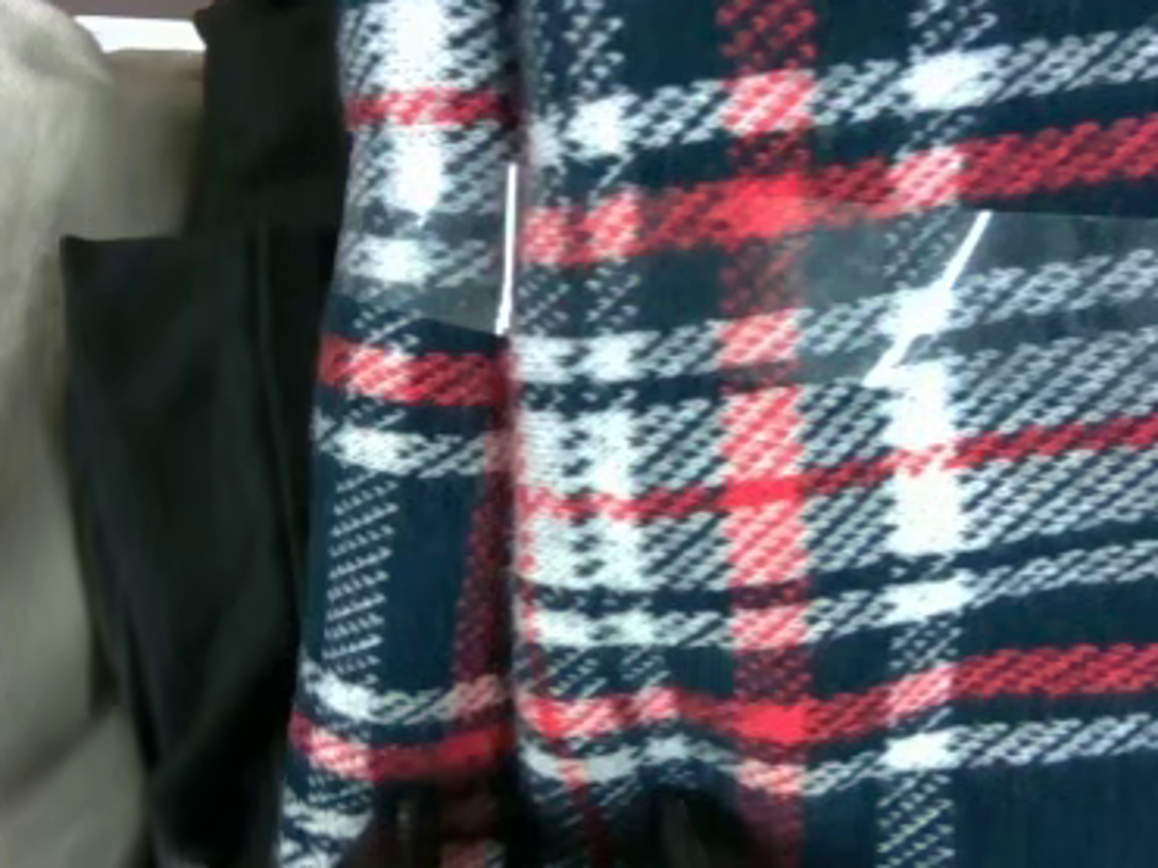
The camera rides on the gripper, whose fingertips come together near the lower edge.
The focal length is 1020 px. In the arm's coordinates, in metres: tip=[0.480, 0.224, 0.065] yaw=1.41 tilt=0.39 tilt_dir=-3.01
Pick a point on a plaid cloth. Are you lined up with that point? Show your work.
Plaid cloth: at (1100, 651)
Going straight down, the gripper lands at: (572, 836)
Offset right in the picture ~ 0.042 m
Offset up in the picture ~ 0.022 m
Picture right, in the arm's axes = (cos(yaw), sin(yaw)) = (cos(1.41), sin(1.41)) = (0.160, 0.987)
Picture up, in the arm's axes = (-sin(yaw), cos(yaw)) = (-0.987, 0.160)
Move = offset right * picture right + offset up * picture up = 0.042 * (0.160, 0.987) + 0.022 * (-0.987, 0.160) = (-0.015, 0.045) m
New position = tip + move = (0.480, 0.224) + (-0.015, 0.045) = (0.465, 0.269) m
Distance to move = sqrt((-0.015)**2 + 0.045**2) = 0.047 m
Lined up (within 0.02 m)? 0.047 >= 0.02, so no
